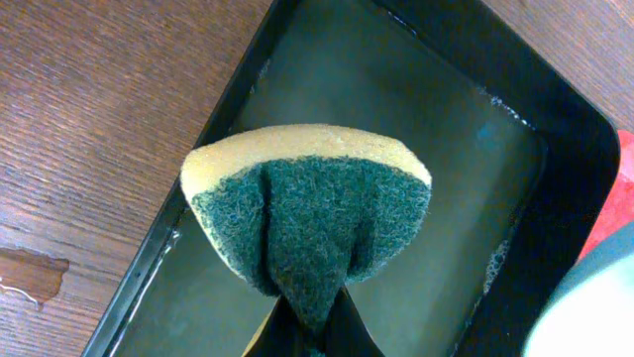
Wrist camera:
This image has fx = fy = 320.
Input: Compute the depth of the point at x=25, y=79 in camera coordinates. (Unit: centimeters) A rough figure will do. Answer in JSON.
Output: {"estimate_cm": 12}
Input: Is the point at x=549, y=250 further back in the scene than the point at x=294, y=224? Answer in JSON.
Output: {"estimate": true}
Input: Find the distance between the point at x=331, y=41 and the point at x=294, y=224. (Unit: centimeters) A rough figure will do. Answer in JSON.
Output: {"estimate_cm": 11}
